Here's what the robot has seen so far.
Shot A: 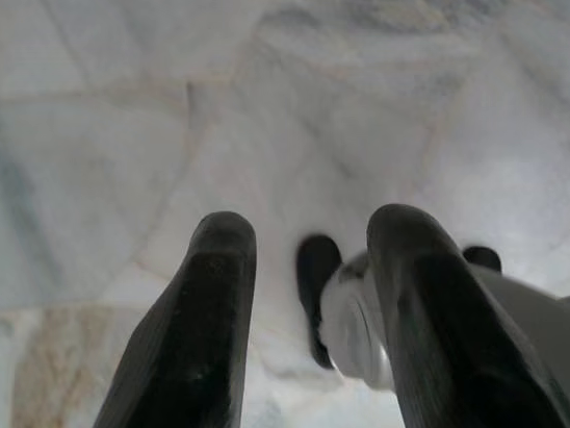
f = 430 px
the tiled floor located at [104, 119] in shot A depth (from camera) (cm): 63.0
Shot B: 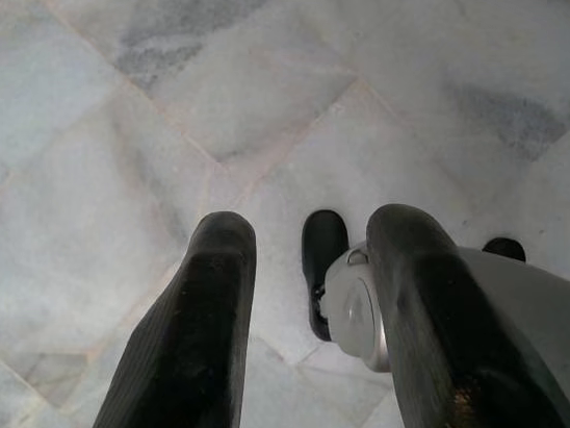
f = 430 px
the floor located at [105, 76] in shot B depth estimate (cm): 64.2
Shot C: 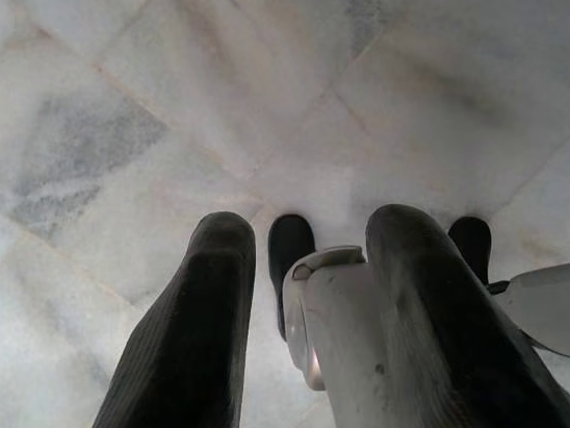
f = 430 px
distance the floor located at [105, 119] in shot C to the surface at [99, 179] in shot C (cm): 8.8
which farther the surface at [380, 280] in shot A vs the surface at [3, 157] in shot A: surface at [3, 157] in shot A
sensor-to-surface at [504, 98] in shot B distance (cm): 63.5
